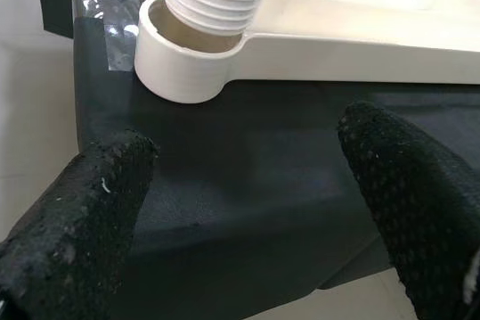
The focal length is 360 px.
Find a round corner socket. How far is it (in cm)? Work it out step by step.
Location: (183, 75)
Endpoints: (139, 31), (222, 86)
Size in pixels = √((222 − 139)² + (86 − 31)²) = 100 px
Physical size ≈ 5.3 cm
Depth = focal length × physical size / size in pixels = 360 × 5.3 / 100 = 19.1 cm
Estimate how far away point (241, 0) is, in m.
0.168
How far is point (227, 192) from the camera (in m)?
0.172
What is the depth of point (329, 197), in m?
0.190
